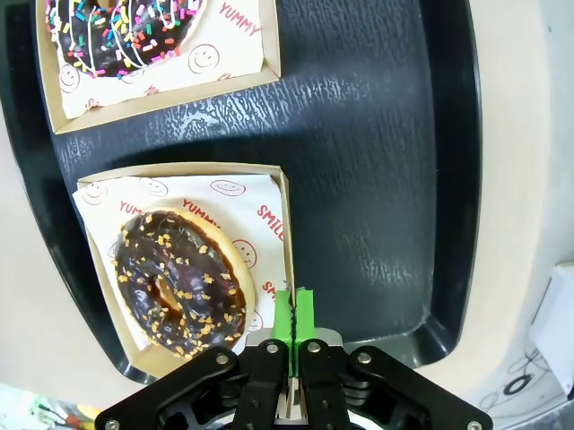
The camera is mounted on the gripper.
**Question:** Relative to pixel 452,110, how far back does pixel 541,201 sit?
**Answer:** 36 mm

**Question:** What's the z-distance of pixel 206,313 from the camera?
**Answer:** 159 mm

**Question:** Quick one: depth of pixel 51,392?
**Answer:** 338 mm

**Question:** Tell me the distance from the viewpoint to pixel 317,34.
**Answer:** 155 mm

